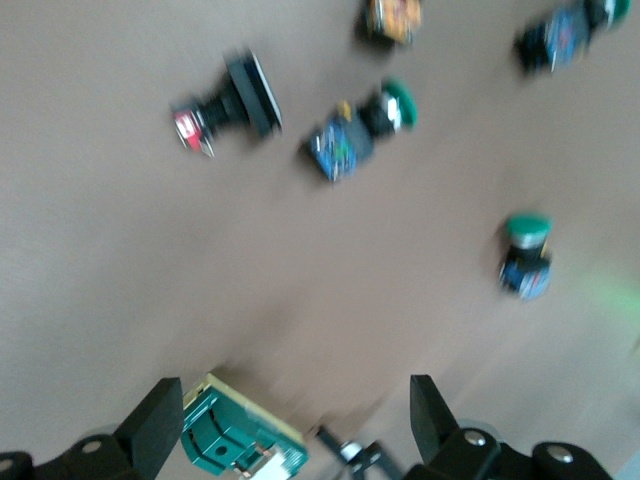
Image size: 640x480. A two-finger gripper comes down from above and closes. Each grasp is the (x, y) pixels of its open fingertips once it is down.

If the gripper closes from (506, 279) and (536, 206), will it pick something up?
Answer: No

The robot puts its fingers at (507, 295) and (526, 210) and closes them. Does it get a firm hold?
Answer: Yes

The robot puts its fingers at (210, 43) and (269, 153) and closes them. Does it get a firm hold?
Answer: Yes

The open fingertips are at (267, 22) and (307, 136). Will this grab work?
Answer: No

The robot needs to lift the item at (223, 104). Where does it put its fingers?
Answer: [[217, 43], [250, 156]]

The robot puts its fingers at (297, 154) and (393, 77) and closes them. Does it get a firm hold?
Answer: Yes

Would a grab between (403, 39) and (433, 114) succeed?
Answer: No

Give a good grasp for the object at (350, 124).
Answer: [[332, 90], [371, 160]]

